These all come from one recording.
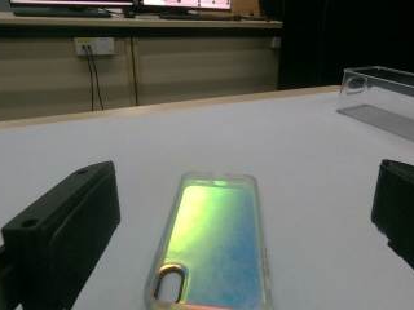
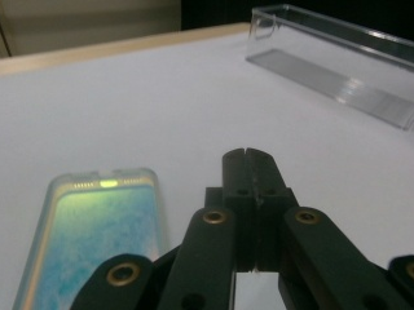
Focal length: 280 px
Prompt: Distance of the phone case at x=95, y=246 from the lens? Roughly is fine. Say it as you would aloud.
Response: Eighteen centimetres.

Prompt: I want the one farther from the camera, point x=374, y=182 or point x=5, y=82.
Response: Point x=5, y=82.

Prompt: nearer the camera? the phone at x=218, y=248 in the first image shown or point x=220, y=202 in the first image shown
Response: The phone at x=218, y=248 in the first image shown.

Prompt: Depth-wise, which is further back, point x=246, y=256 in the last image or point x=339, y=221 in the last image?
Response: Point x=339, y=221 in the last image.

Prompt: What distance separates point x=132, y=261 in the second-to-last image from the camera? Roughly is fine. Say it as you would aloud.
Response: Twenty centimetres.

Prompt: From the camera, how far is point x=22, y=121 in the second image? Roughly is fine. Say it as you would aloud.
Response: Twenty-six centimetres.

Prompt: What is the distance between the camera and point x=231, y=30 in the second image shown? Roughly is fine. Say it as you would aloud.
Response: Sixty-three centimetres.

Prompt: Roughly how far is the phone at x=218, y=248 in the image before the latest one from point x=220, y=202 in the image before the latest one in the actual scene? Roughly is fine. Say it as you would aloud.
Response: Five centimetres.

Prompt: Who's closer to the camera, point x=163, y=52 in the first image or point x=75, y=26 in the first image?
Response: Point x=75, y=26 in the first image.

